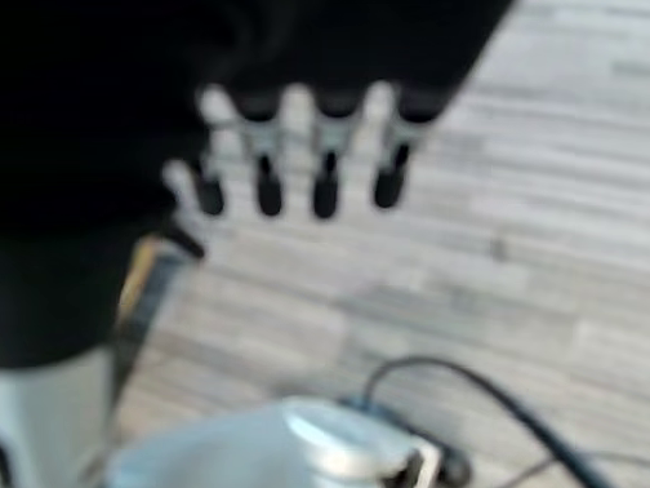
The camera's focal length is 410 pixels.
**Question:** how far point x=556, y=182 from point x=548, y=125
(in inches)
**Answer:** The straight-line distance between point x=556, y=182 and point x=548, y=125 is 4.2 inches.

**Question:** how far point x=457, y=196 from point x=403, y=369
(in inches)
**Answer:** The straight-line distance between point x=457, y=196 and point x=403, y=369 is 11.7 inches.

**Question:** how far point x=417, y=43 from point x=450, y=377
(in inches)
**Answer:** The straight-line distance between point x=417, y=43 and point x=450, y=377 is 22.3 inches.

**Question:** Please determine whether point x=294, y=25 is closer to the camera than point x=457, y=196. (Y/N)
**Answer:** Y

**Question:** Camera distance of point x=548, y=125 (inches)?
**Answer:** Point x=548, y=125 lies at roughly 28.1 inches from the camera.

**Question:** Out of point x=450, y=377 and point x=556, y=182, which one is the farther away?
**Answer:** Of point x=450, y=377 and point x=556, y=182, the one with the larger depth is point x=556, y=182.

**Question:** How far does point x=403, y=369 lie from the point of view of this shot (inches)?
**Answer:** Looking through the camera, point x=403, y=369 is about 23.3 inches away.

